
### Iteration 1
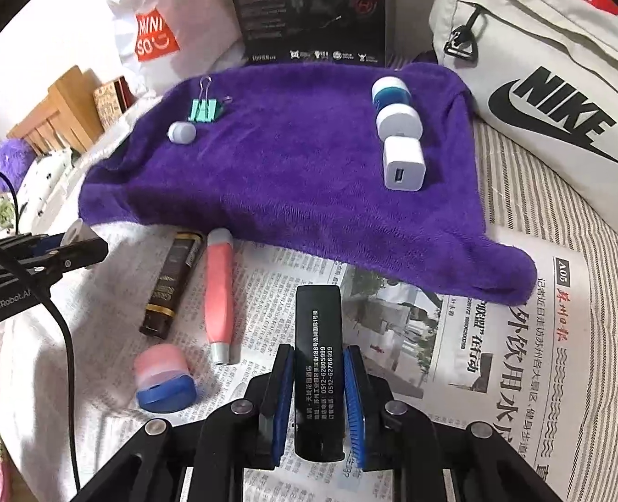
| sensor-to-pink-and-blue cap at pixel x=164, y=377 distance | 12.4 cm |
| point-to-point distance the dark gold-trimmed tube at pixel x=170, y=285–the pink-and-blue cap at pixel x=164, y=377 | 6.3 cm |
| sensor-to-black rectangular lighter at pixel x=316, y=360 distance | 11.1 cm |

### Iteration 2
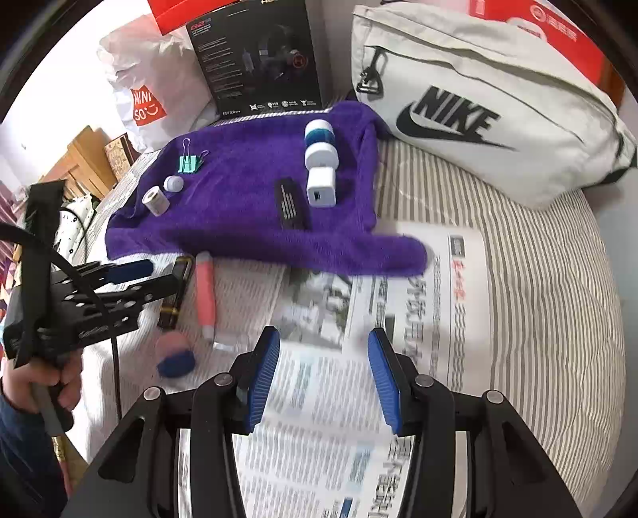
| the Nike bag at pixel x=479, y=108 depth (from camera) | 16.9 cm |
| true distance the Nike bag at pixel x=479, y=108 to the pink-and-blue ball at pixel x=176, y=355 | 36.0 cm |
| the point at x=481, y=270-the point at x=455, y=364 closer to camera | the point at x=455, y=364 |
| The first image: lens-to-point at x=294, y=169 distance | 21.2 cm |
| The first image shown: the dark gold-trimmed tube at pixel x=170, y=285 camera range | 16.7 cm |
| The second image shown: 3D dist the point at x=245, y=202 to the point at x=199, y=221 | 5.9 cm |
